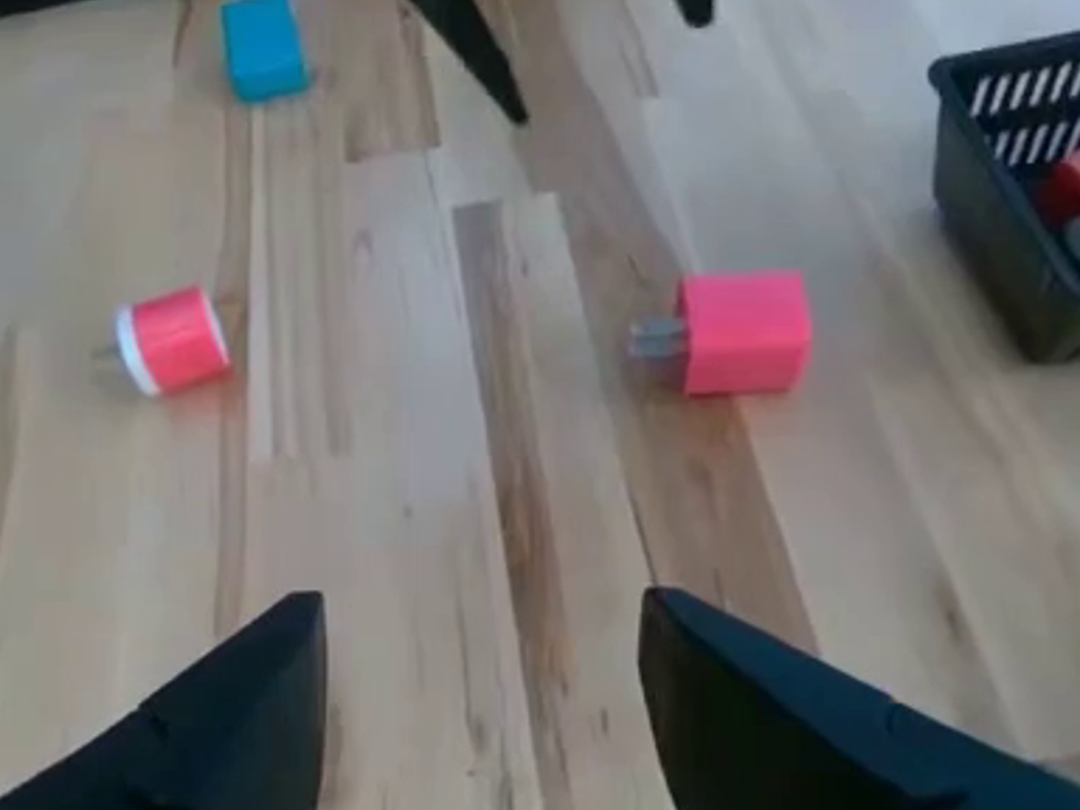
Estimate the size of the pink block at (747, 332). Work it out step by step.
Actual size ≈ 3.9 cm
Endpoints: (689, 336), (812, 329)
Size in pixels = √((812 − 689)² + (336 − 329)²) = 123 px
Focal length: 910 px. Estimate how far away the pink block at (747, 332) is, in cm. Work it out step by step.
Depth = focal length × actual size / size in pixels = 910 × 3.9 / 123 = 28.9 cm
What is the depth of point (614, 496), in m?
0.307
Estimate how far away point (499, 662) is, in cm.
28.4
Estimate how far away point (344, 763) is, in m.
0.275
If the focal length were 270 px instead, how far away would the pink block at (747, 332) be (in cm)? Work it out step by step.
Depth = focal length × actual size / size in pixels = 270 × 3.9 / 123 = 8.6 cm
